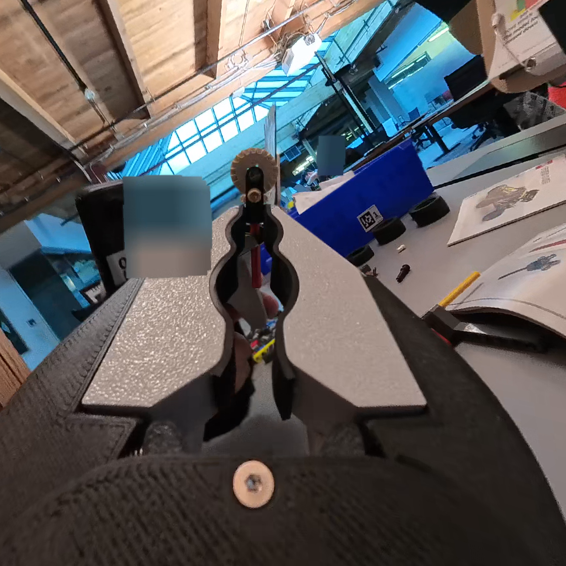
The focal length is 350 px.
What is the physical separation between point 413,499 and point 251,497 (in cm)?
2.3

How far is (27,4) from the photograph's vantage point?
7.791ft

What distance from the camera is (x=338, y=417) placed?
7.0 centimetres

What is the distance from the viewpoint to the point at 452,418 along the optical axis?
2.69 inches

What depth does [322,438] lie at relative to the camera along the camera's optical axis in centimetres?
8.0

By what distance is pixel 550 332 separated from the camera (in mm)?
187

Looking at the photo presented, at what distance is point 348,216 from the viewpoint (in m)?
0.567

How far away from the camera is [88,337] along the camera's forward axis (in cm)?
7.5

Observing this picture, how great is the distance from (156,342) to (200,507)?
3.4cm

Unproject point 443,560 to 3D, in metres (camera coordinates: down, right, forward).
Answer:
(0.033, 0.019, 0.050)

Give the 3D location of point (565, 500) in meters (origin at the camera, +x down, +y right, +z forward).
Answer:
(0.067, 0.088, 0.130)

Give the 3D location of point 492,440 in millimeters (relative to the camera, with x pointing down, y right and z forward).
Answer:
(25, 34, 66)

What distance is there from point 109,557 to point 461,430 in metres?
0.056

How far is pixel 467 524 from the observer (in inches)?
2.08

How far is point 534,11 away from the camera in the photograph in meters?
0.338

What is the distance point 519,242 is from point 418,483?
0.968 ft
